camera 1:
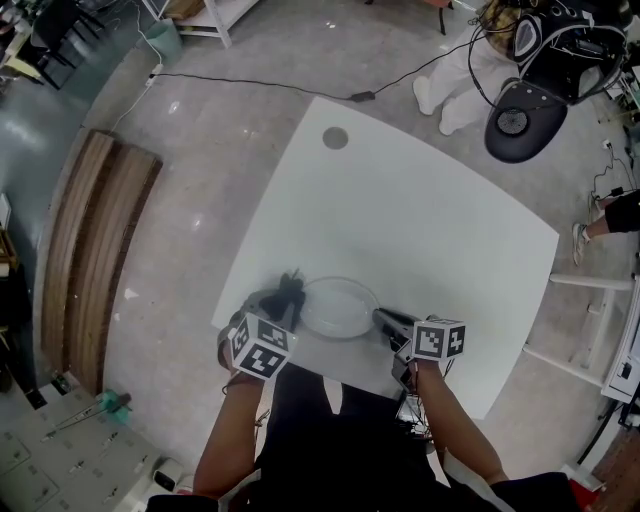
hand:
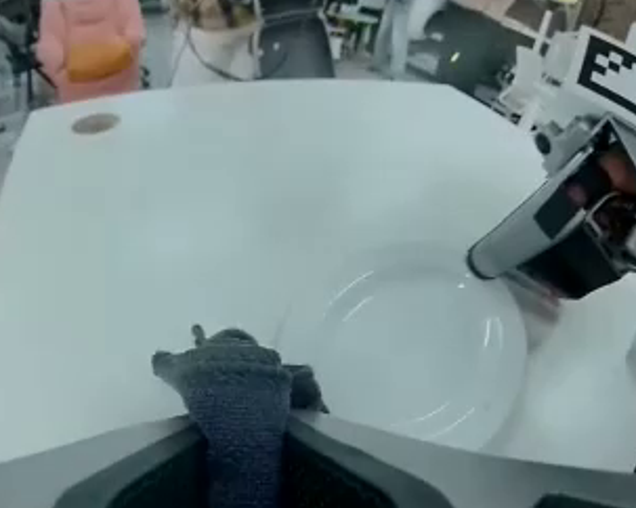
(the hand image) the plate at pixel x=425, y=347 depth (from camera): 8 inches
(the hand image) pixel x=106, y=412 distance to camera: 5 inches
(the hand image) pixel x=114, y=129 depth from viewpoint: 12 inches
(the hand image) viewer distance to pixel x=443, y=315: 9 inches
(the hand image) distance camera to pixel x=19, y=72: 68 inches
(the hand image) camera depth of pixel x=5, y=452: 4 inches
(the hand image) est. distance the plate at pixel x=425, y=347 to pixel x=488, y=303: 3 inches
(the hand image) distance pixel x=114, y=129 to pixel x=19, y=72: 120 inches
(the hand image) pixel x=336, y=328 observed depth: 8 inches
